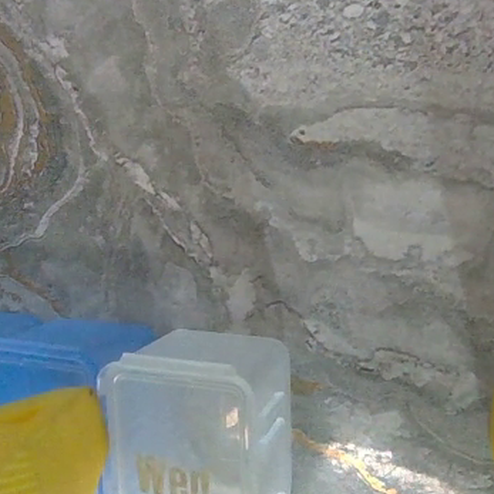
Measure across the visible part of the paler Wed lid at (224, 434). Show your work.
Real size ≈ 3.3 cm
Opposite edges: (107, 434), (289, 434)
Size in the image = 289 − 107 = 182 px
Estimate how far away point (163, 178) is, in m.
0.112
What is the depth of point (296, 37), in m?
0.101
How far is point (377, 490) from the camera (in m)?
0.104
